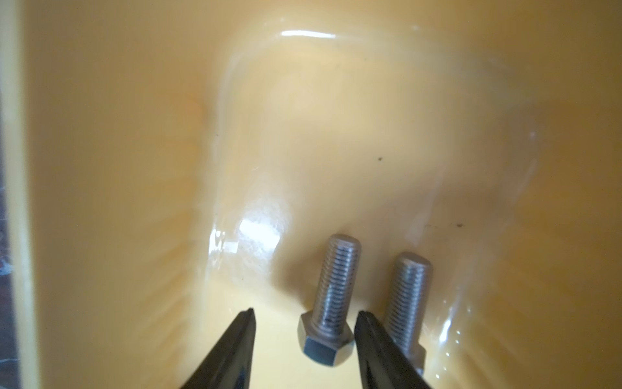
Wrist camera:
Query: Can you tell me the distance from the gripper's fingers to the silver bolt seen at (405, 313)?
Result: 1.8 in
